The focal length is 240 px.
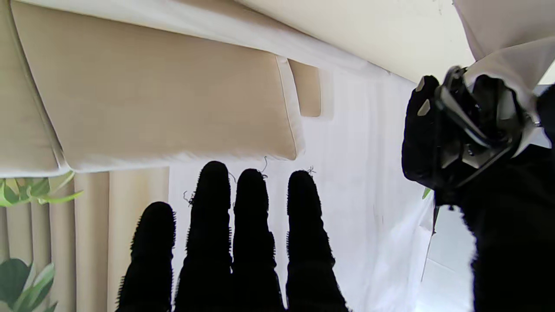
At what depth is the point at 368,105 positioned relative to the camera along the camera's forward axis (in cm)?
66.2

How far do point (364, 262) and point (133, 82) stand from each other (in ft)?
2.426

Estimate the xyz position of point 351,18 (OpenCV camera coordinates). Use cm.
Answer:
(15.6, -25.5, 44.0)

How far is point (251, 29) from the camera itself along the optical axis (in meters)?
0.441

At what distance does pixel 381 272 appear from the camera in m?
0.762

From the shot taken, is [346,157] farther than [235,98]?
Yes

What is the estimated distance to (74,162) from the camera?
310mm

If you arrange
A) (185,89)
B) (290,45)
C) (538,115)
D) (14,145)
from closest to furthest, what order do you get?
(538,115) < (14,145) < (185,89) < (290,45)

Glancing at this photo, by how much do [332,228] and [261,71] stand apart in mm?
421

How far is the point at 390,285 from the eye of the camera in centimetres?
80.3

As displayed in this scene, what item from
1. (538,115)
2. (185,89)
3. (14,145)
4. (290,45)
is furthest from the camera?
(290,45)

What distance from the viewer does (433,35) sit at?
1.501ft

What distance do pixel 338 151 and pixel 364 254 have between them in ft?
1.104

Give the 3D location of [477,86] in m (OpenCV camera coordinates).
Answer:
(0.130, -0.043, 0.146)

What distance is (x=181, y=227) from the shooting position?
41.2 cm

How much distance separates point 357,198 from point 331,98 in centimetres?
28.4

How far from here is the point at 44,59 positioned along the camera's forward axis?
0.936ft

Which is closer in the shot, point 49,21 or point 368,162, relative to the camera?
point 49,21

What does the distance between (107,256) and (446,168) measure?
1.408 feet

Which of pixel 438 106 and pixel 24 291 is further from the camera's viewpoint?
pixel 24 291

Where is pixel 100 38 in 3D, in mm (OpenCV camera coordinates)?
(-226, -159, 318)

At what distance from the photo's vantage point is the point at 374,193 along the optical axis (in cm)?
70.1
